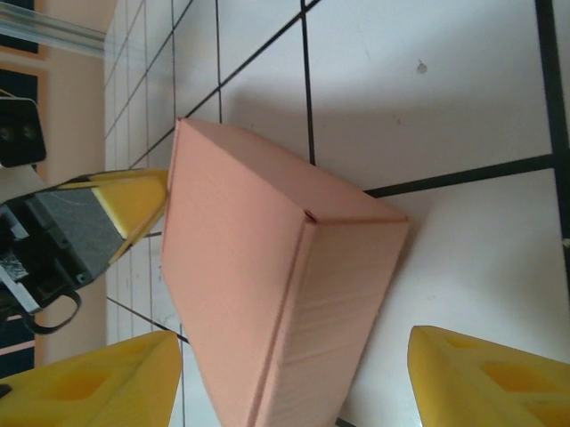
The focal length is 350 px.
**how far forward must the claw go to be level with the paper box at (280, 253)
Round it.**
3 centimetres

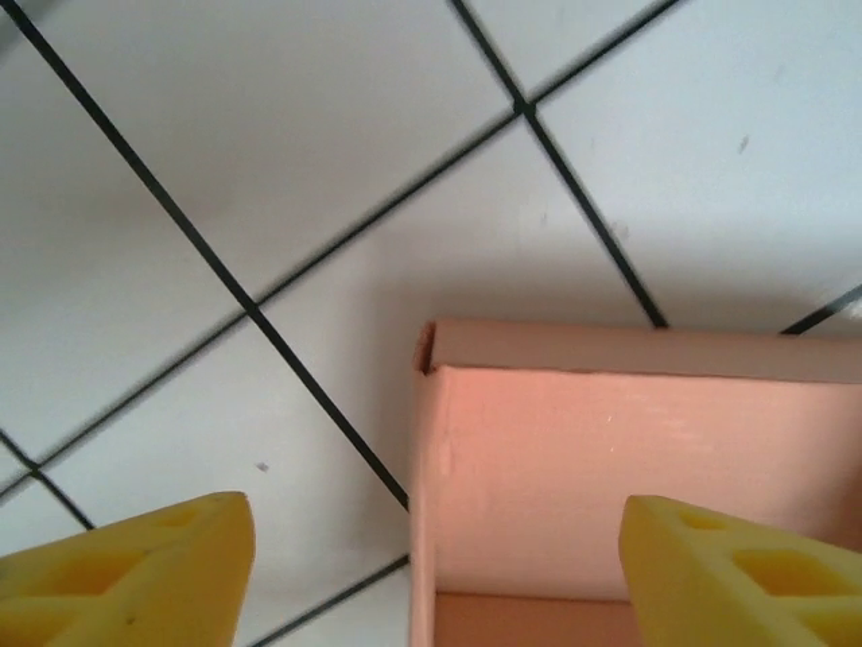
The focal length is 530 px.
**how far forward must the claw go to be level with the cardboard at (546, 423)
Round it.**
7 centimetres

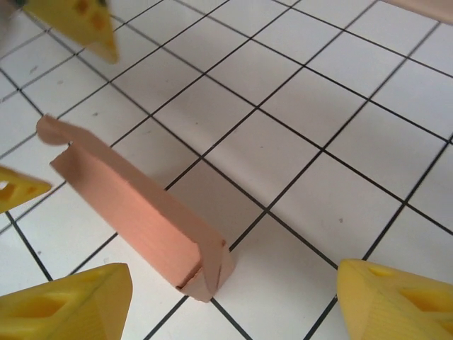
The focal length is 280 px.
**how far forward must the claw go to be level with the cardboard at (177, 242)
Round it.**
7 centimetres

